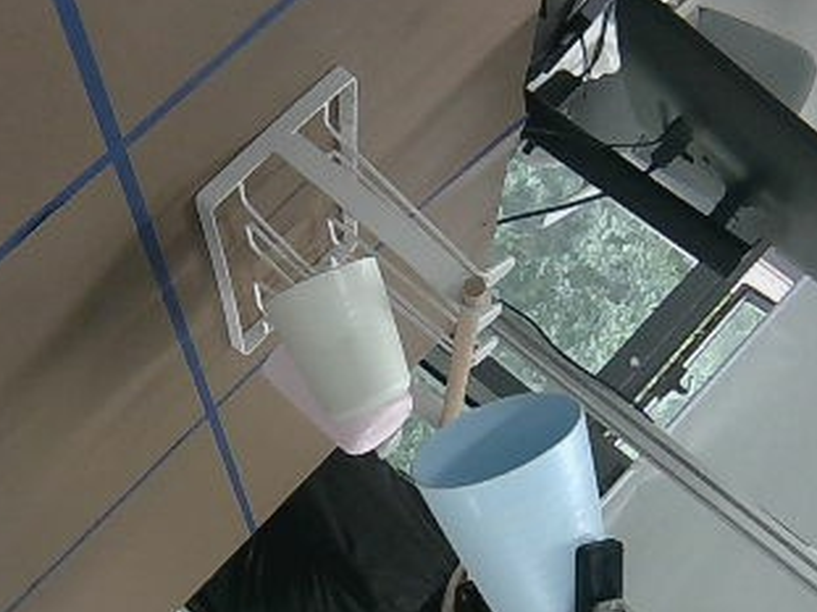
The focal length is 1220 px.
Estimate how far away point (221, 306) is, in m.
0.883
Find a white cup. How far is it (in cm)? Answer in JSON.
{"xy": [503, 479], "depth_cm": 52.3}
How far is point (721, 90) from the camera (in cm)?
100.6
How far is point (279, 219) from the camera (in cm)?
85.9
